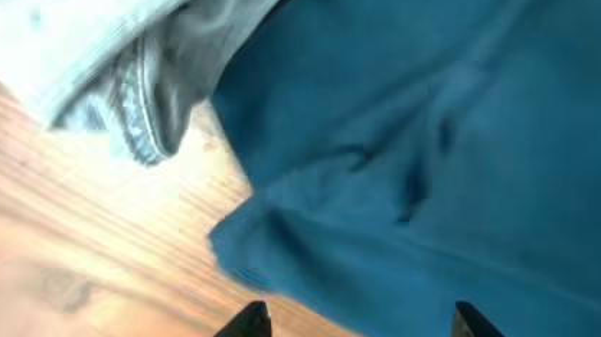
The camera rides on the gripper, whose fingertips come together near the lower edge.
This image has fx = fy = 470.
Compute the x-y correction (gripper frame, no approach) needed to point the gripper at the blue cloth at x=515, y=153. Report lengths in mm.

73 to the right and 25 down

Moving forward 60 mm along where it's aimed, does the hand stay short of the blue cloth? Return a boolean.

true

